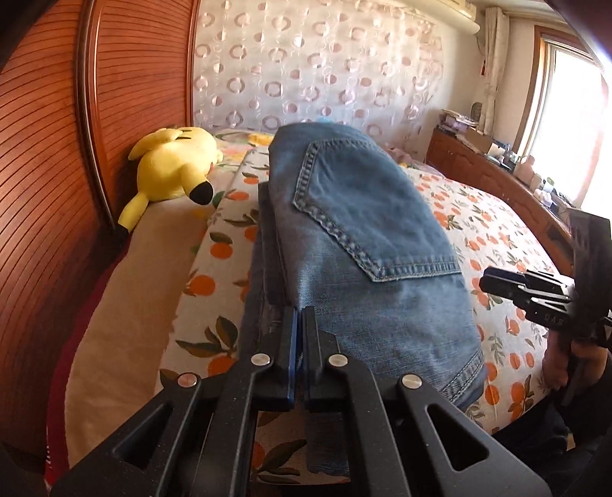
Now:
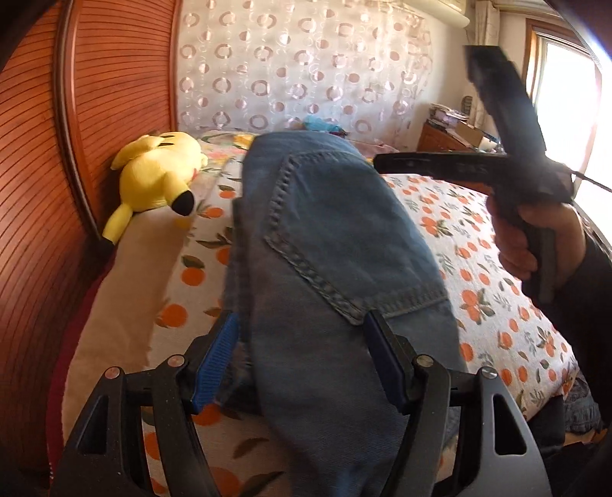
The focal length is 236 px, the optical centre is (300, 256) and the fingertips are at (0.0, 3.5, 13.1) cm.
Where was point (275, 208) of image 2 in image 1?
[302, 182]
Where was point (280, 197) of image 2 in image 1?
[306, 175]
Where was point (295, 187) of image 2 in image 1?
[318, 167]
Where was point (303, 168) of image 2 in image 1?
[325, 152]
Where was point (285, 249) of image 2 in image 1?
[312, 210]
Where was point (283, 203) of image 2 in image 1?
[308, 179]
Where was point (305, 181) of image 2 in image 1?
[327, 163]
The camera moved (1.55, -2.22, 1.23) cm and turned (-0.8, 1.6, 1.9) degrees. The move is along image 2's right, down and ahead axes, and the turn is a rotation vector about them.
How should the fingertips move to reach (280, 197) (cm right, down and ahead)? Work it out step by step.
Match in image 1: (306, 175)
Lens distortion: too large to triangulate
Estimated depth ≈ 15.7 cm
Right of the camera = (x - centre x) * depth / focal length = (280 - 300) * 15.7 / 236 = -1.3 cm
Down from the camera = (y - centre y) * depth / focal length = (197 - 256) * 15.7 / 236 = -3.9 cm
From the fingertips = (right, down, depth) - fingertips = (-1.3, -3.9, 15.7) - (0.0, 3.5, 13.1) = (-1.3, -7.4, 2.6) cm
Is that point where the fingertips would close? no
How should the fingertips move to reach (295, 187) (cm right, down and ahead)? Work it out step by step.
Match in image 1: (318, 167)
Lens distortion: too large to triangulate
Estimated depth ≈ 16.3 cm
Right of the camera = (x - centre x) * depth / focal length = (295 - 300) * 16.3 / 236 = -0.3 cm
Down from the camera = (y - centre y) * depth / focal length = (187 - 256) * 16.3 / 236 = -4.8 cm
From the fingertips = (right, down, depth) - fingertips = (-0.3, -4.8, 16.3) - (0.0, 3.5, 13.1) = (-0.3, -8.3, 3.2) cm
Is that point where the fingertips would close? no
